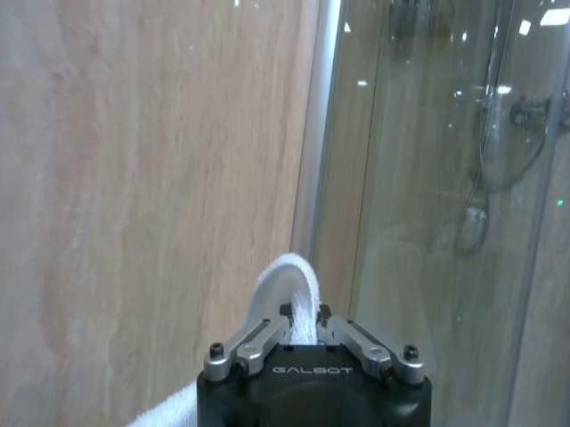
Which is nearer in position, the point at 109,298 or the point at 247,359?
the point at 247,359

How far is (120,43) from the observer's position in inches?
9.12

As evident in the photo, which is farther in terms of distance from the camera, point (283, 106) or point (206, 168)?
point (283, 106)

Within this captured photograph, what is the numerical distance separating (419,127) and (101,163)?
46.5 cm

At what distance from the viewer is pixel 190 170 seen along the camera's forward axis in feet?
1.024

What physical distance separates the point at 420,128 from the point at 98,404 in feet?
1.703

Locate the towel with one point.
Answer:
(287, 286)

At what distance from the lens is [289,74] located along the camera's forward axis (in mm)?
470

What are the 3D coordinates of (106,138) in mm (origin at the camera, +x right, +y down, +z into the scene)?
(-148, -47, 232)

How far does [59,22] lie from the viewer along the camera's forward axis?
0.195 m

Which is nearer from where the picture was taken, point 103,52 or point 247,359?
point 247,359

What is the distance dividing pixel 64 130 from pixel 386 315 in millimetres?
481

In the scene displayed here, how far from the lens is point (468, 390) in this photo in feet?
1.507

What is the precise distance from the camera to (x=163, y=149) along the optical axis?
0.279 m

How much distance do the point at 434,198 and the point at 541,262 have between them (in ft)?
0.520

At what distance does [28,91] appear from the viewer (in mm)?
187

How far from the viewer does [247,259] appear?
43.2 centimetres

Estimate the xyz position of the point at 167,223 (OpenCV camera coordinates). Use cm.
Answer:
(-12.6, 0.5, 29.7)
